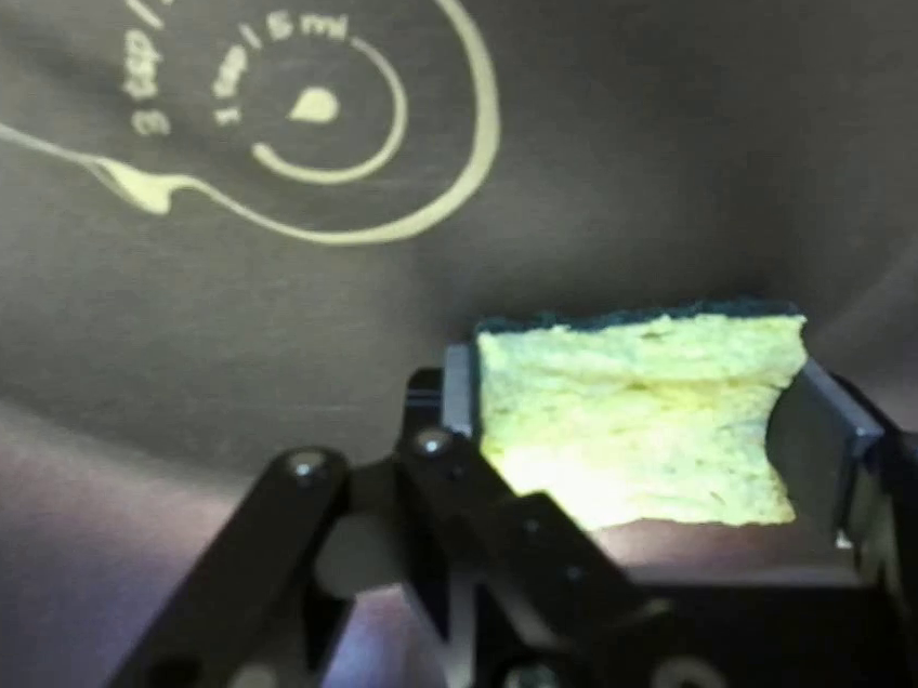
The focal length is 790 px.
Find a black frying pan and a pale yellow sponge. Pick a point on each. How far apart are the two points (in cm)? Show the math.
Black frying pan: pixel (696, 200), depth ≈ 14.4 cm
Pale yellow sponge: pixel (632, 396), depth ≈ 15.6 cm
Difference in the image plane ≈ 3.8 cm
Depth difference = 15.6 - 14.4 = 1.2 cm
Total distance = √(difference in the image plane² + depth difference²) = √(3.8² + 1.2²) = 4.0 cm
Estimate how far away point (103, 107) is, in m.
0.131
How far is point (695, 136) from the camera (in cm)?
13.5
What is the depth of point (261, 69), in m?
0.126
